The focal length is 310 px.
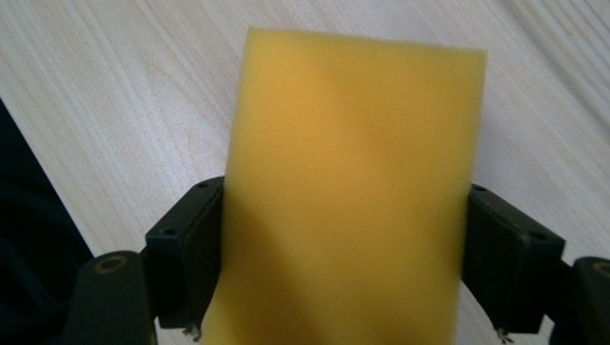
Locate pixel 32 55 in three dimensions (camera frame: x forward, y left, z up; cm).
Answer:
(15.2, 13.3, 5.8)

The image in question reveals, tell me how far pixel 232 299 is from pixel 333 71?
6.9 centimetres

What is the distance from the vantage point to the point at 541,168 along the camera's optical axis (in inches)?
5.16

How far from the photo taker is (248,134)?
8.6cm

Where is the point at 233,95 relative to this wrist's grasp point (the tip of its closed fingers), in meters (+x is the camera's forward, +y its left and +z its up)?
(0.031, 0.041, 0.044)

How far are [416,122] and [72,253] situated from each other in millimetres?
226

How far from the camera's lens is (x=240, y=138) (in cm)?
8.7

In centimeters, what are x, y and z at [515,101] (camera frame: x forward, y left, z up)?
(13.3, -9.1, 3.1)

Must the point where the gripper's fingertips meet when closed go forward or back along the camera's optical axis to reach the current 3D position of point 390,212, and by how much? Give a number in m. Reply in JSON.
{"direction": "back", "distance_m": 0.030}

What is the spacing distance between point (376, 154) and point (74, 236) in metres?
0.216

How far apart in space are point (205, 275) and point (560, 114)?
0.501ft

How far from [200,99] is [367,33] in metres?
0.082

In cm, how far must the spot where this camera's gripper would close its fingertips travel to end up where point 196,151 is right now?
6.9

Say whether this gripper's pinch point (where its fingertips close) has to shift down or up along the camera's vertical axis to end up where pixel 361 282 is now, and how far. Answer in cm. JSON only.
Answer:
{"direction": "down", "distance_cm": 2.1}

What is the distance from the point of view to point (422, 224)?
8.3 centimetres

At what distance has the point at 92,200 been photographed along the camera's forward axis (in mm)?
146

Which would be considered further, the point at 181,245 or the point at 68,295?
the point at 68,295

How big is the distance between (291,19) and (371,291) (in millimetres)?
121

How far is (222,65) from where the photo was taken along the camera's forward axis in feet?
0.474

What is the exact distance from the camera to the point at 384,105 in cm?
8.3

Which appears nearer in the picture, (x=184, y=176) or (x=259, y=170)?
(x=259, y=170)

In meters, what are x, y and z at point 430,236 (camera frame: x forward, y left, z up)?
(0.083, -0.034, -0.017)

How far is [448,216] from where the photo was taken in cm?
8.4

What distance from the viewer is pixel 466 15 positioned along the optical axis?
0.448 feet

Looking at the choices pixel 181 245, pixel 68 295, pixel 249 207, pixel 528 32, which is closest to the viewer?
pixel 181 245

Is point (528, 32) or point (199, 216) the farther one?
point (528, 32)

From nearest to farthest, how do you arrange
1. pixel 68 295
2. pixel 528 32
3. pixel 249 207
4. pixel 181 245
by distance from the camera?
pixel 181 245 < pixel 249 207 < pixel 528 32 < pixel 68 295
